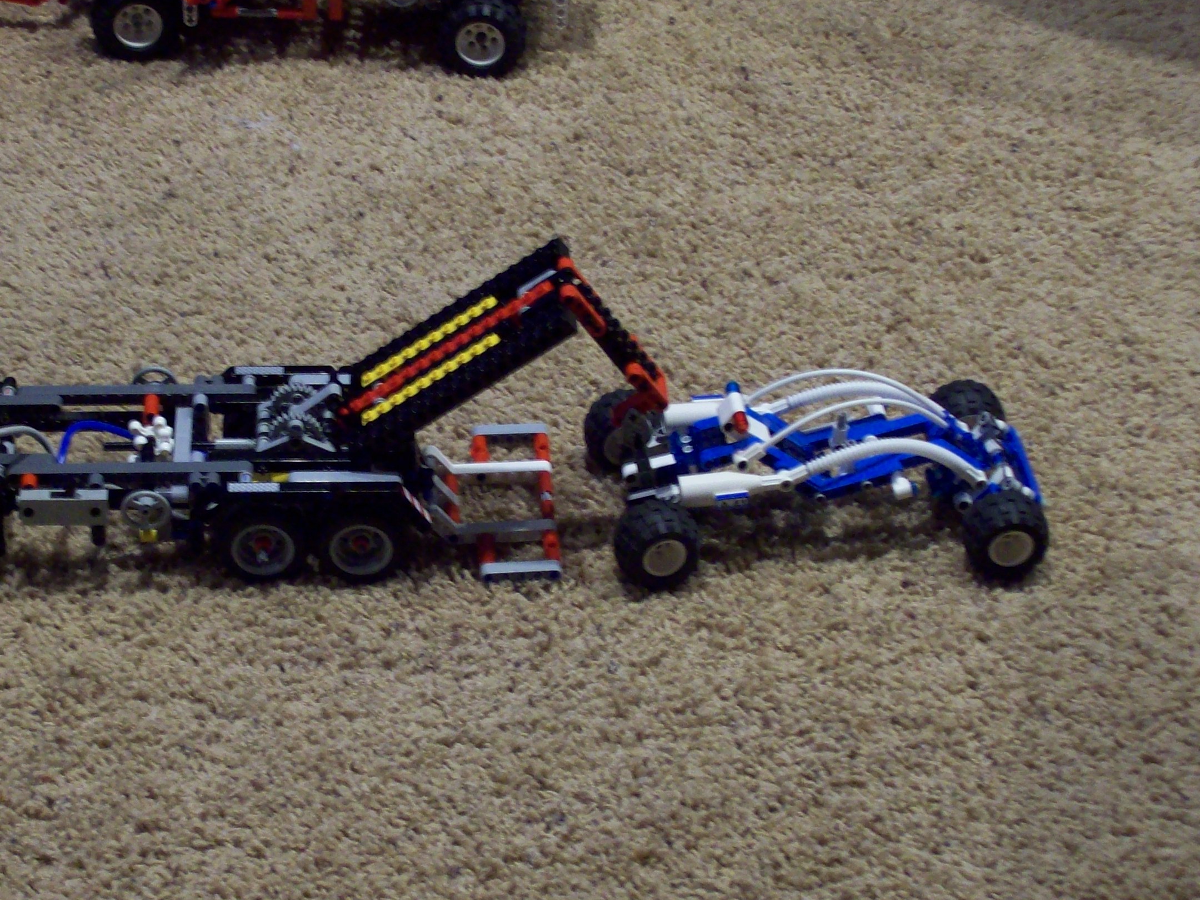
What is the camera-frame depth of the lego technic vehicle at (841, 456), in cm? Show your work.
Edge pixels: (591, 462), (1028, 453)
Physical span across the line of sight ≈ 21.7 cm
Span in the image = √((1028 − 591)² + (462 − 453)²) = 437 px
Focal length ≈ 3200 px
Distance = focal length × physical span / span in the image = 3200 × 21.7 / 437 = 158.9 cm
